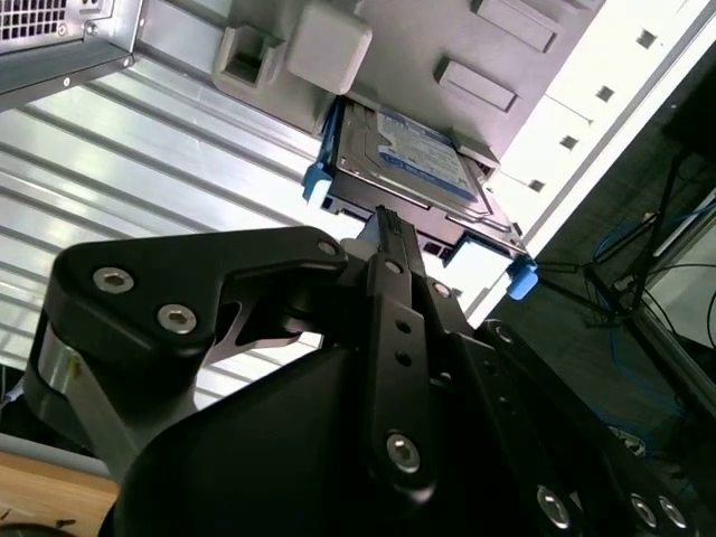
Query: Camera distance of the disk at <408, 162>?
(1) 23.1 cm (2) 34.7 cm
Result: 1
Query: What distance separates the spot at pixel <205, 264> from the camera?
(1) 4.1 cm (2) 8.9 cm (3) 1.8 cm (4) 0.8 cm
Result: 2
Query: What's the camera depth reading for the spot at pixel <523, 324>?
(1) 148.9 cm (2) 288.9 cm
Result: 1
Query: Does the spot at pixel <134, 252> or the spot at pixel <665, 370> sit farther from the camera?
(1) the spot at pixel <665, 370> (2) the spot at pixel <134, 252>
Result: 1
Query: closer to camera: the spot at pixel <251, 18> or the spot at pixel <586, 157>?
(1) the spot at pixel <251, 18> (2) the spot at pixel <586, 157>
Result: 1
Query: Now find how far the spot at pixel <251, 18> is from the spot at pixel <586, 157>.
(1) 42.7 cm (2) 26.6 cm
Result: 2
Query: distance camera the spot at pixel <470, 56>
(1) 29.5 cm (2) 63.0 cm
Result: 1
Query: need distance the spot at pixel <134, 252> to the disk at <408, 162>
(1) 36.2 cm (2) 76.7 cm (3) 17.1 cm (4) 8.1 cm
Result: 3
